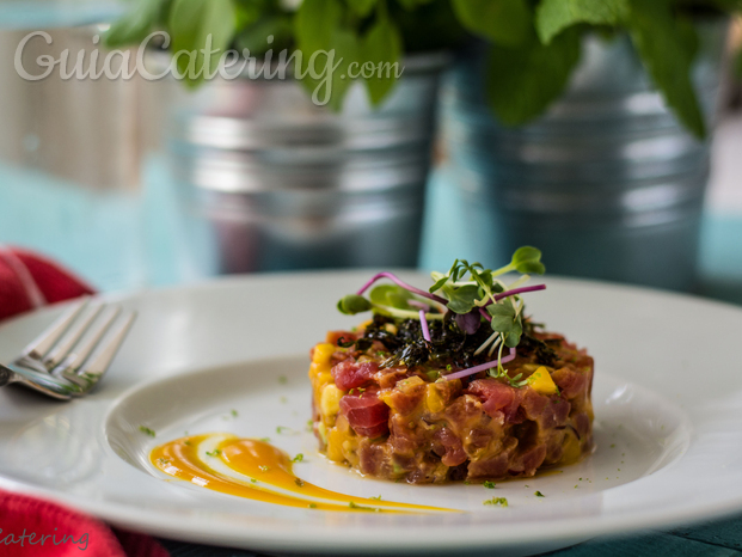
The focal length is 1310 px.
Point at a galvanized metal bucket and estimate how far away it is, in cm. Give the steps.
Position in the image: (589, 170)
Edges: (453, 163), (706, 172)
Span in the image = √((706 − 453)² + (172 − 163)²) = 253 px
Actual span ≈ 10.6 cm
Depth = focal length × actual span ÷ span in the image = 1310 × 10.6 ÷ 253 = 54.9 cm
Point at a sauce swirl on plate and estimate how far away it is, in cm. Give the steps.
Position in the image: (257, 475)
Edges: (152, 451), (443, 508)
Span in the image = √((443 − 152)² + (508 − 451)²) = 297 px
Actual span ≈ 8.8 cm
Depth = focal length × actual span ÷ span in the image = 1310 × 8.8 ÷ 297 = 38.8 cm
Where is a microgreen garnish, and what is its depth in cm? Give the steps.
Position in the image: (453, 318)
Edges: (341, 311), (522, 313)
Span in the image = √((522 − 341)² + (313 − 311)²) = 181 px
Actual span ≈ 5.4 cm
Depth = focal length × actual span ÷ span in the image = 1310 × 5.4 ÷ 181 = 39.1 cm
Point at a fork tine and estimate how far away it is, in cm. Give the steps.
Position in the image: (106, 353)
Edges: (78, 395), (135, 312)
Span in the image = √((135 − 78)² + (395 − 312)²) = 101 px
Actual span ≈ 3.2 cm
Depth = focal length × actual span ÷ span in the image = 1310 × 3.2 ÷ 101 = 41.5 cm
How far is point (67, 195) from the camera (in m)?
0.55
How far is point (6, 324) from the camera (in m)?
0.44
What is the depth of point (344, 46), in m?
0.47
